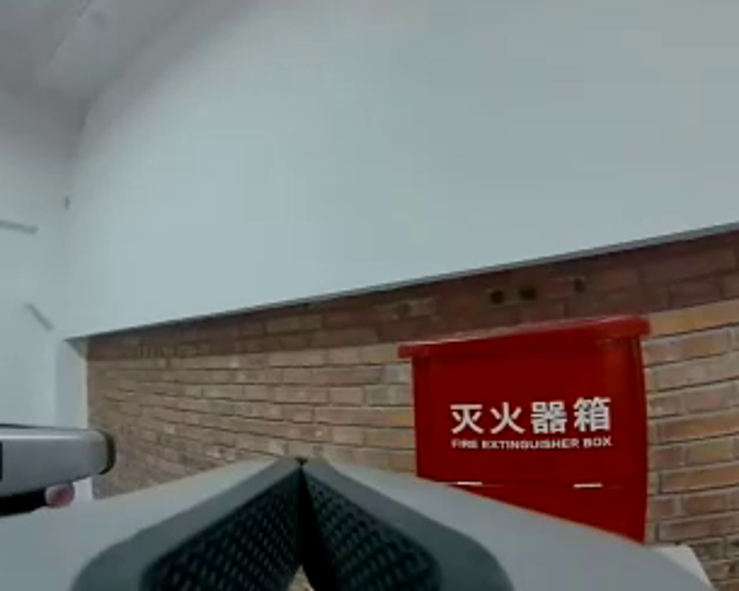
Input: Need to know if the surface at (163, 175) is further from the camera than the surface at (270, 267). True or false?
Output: True
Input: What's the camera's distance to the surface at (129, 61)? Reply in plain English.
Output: In this image, the depth of the surface at (129, 61) is roughly 5.8 ft.
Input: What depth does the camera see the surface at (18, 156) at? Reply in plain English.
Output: The camera depth at the surface at (18, 156) is 5.5 ft.
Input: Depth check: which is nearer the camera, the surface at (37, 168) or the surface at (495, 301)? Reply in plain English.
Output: Out of the surface at (37, 168) and the surface at (495, 301), closest to the camera is the surface at (495, 301).
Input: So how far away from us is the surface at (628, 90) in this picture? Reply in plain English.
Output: The estimated depth of the surface at (628, 90) from the camera is 2.2 ft.
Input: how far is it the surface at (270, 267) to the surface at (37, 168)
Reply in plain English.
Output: Straight-line distance, the surface at (270, 267) to the surface at (37, 168): 7.3 ft.
